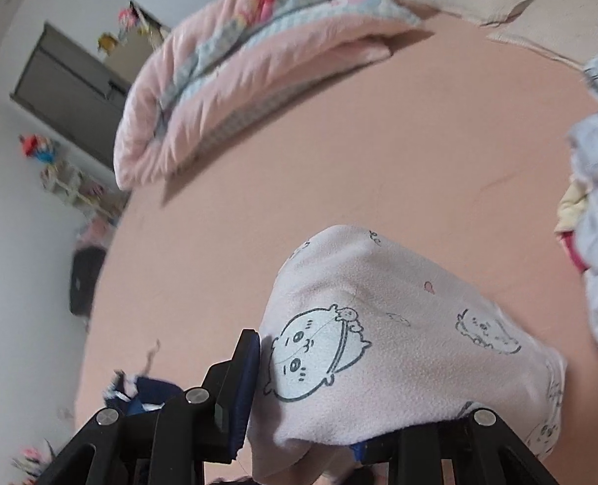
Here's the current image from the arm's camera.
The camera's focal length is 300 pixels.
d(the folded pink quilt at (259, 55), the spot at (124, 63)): 158.8 cm
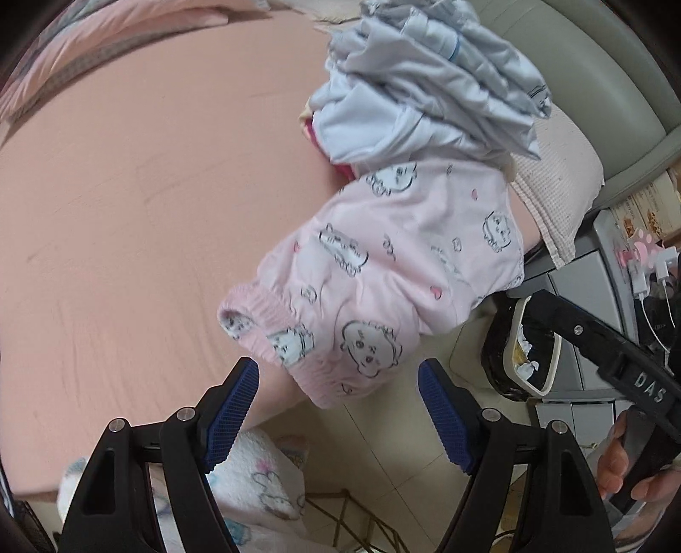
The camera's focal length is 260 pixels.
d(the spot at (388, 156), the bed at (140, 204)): 22.8 cm
